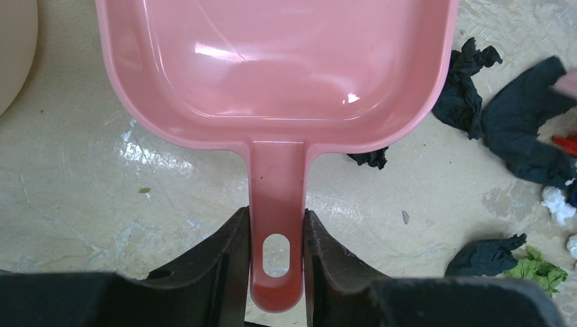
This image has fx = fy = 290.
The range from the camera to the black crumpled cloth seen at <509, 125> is twenty-five centimetres.
